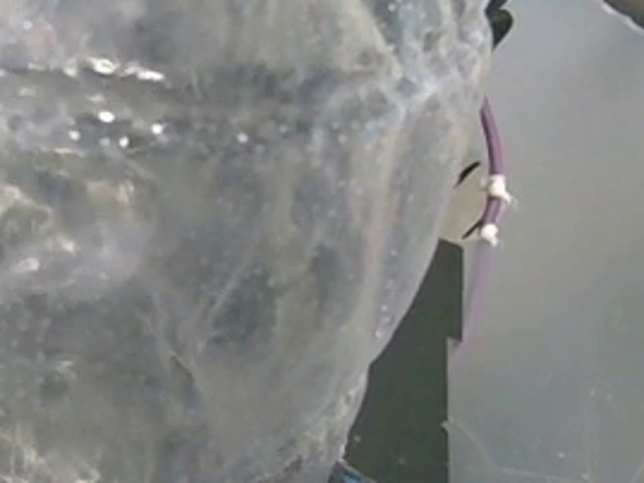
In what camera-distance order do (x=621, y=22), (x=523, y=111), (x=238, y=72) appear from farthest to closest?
(x=621, y=22) → (x=523, y=111) → (x=238, y=72)

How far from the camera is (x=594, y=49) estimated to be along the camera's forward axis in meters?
0.772

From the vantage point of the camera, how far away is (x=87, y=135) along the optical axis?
65mm

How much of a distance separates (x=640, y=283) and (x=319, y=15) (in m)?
0.591

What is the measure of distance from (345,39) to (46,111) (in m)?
0.021

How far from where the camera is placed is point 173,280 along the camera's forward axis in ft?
0.229

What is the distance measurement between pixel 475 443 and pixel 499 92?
10.43 inches

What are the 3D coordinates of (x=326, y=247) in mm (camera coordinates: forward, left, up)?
(76, 0, 0)

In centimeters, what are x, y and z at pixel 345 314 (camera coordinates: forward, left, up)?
(8.0, -0.1, -0.6)

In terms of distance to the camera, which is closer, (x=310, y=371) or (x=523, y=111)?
(x=310, y=371)

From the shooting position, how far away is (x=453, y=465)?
49.0 cm

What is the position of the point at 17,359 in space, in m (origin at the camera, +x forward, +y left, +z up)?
(0.069, 0.021, -0.008)

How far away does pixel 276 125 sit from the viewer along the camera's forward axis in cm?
7.0

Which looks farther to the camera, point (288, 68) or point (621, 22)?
point (621, 22)

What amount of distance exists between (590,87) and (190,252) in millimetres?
700

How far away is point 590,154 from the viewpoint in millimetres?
692

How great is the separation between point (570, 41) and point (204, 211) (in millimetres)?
727

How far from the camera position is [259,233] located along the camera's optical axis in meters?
0.072

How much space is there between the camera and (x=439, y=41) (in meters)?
0.079

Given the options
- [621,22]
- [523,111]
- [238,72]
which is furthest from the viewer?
[621,22]

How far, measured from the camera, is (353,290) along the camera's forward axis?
3.15 inches
